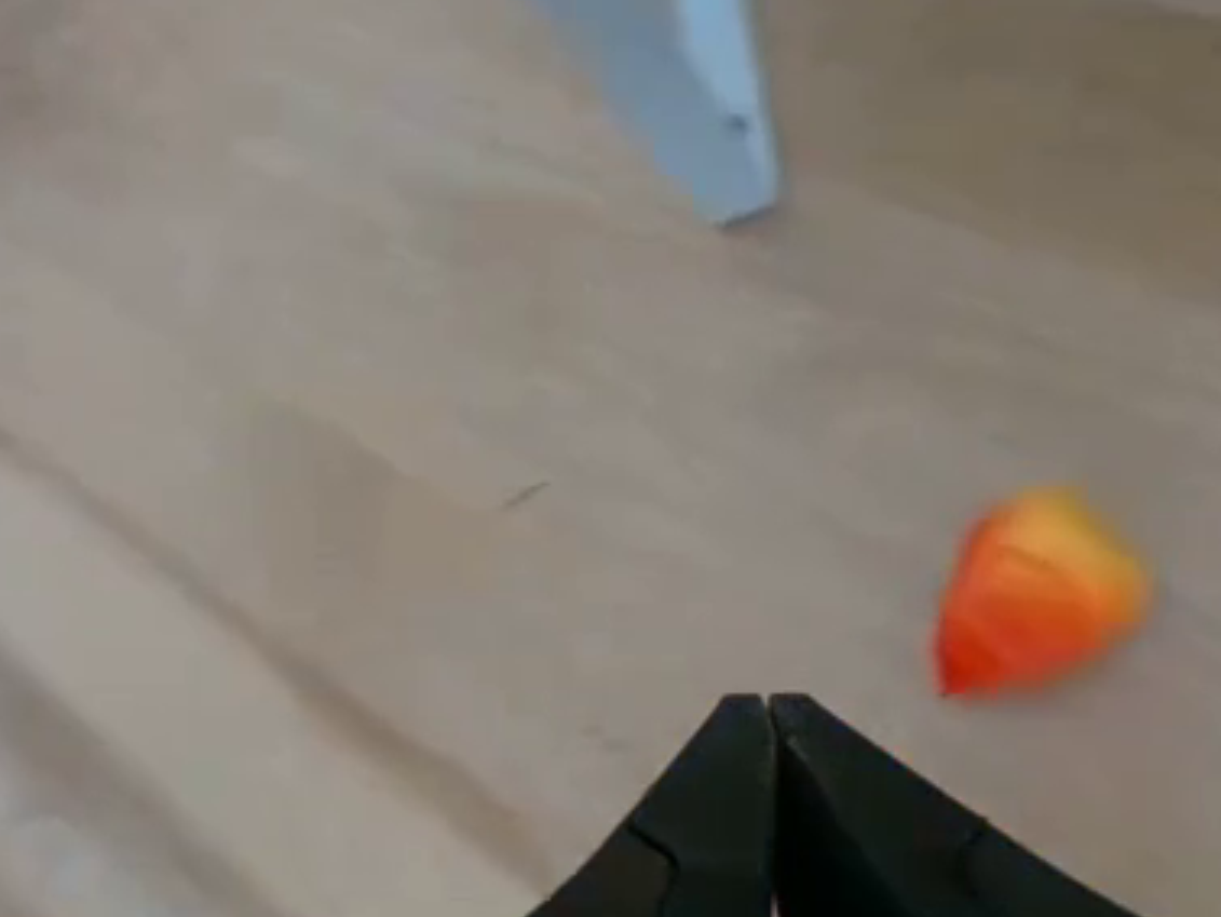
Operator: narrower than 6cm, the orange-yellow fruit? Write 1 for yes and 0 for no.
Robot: 1
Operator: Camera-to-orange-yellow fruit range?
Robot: Approximately 15.3cm.
